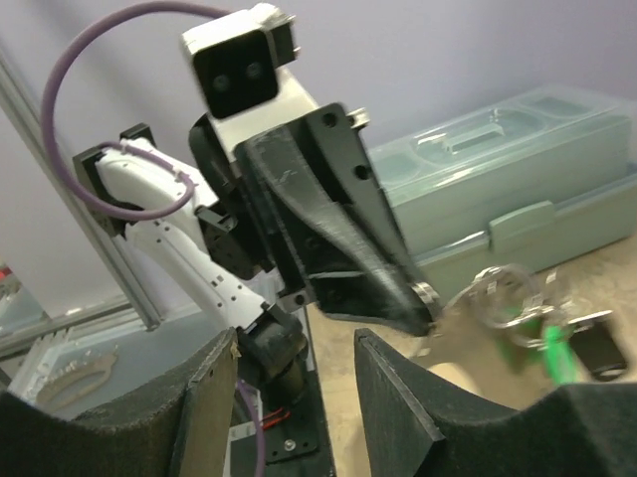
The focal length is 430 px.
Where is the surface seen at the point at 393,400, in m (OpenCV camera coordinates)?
(0.013, 0.029, 0.076)

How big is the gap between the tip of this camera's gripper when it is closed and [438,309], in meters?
0.06

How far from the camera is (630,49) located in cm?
72.9

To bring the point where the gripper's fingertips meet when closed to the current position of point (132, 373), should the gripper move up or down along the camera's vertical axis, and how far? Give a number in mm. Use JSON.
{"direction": "down", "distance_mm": 206}

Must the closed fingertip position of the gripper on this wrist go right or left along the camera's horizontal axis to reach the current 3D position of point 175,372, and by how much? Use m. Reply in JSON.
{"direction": "left", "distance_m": 0.023}

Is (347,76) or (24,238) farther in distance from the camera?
(24,238)

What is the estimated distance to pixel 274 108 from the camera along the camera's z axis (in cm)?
23.4

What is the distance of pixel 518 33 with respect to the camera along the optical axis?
69.1cm

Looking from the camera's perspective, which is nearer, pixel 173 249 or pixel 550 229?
pixel 173 249

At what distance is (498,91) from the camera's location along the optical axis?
28.87 inches

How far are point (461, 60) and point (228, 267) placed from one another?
543mm

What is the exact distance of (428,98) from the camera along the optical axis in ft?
2.37

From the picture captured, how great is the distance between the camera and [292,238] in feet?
0.72

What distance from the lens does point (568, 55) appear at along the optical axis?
2.362 ft

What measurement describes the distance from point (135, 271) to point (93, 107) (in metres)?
0.30

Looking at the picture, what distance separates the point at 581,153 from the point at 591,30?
26.8cm

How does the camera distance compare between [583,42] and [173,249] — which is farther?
[583,42]

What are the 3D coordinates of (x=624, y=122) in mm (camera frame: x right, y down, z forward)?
(403, -153, 583)

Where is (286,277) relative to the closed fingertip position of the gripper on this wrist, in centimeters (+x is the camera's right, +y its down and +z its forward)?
(-1.0, -0.6, 9.1)

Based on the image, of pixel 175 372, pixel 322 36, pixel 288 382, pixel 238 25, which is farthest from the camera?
pixel 322 36

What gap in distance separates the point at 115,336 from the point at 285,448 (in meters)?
0.48

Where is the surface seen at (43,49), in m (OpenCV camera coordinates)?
(-0.399, -0.275, 0.608)

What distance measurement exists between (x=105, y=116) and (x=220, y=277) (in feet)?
1.16

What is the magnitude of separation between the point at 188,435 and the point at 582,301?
26.02 inches

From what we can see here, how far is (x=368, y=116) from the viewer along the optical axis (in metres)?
0.72

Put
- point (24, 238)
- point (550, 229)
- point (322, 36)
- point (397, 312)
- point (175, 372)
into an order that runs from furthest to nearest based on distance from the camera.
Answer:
1. point (24, 238)
2. point (322, 36)
3. point (550, 229)
4. point (397, 312)
5. point (175, 372)

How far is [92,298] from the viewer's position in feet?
3.18
